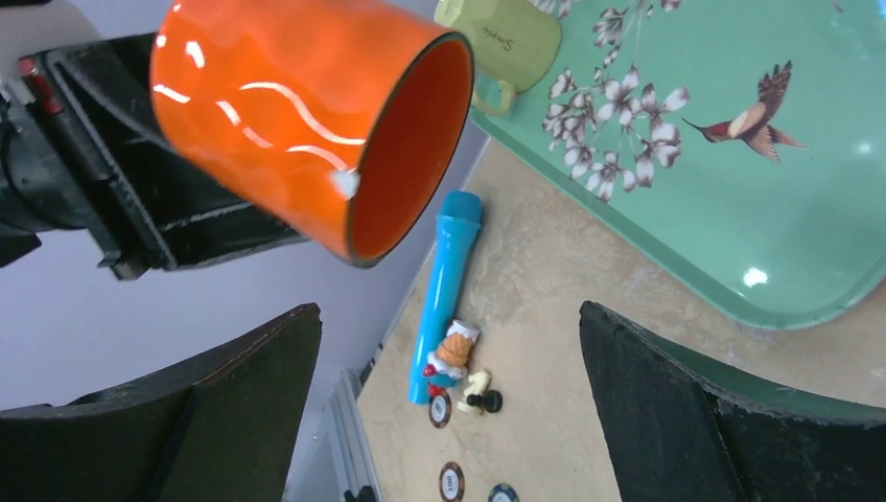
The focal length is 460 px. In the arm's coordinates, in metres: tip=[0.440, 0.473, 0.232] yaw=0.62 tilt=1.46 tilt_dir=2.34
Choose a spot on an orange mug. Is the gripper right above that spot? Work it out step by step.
Orange mug: pixel (311, 89)
Where the gripper would land: (748, 420)
Gap right in the image ≈ 0.026 m, after correcting for the viewing angle (in raw pixels, the point is left of the landing spot)
Gap up in the image ≈ 0.050 m
Image right, in the arm's axes = (cos(yaw), sin(yaw)) = (cos(0.62), sin(0.62)) = (0.814, 0.581)
Image up, in the arm's axes = (-sin(yaw), cos(yaw)) = (-0.581, 0.814)
Move = gap right × image right + gap up × image up = 0.026 × (0.814, 0.581) + 0.050 × (-0.581, 0.814) = (-0.008, 0.056) m
Goal = tip + move = (0.440, 0.473) + (-0.008, 0.056) = (0.432, 0.529) m
Length of the move = √((-0.008)² + 0.056²) = 0.057 m
Lined up (within 0.02 m)? 0.057 ≥ 0.02, so no
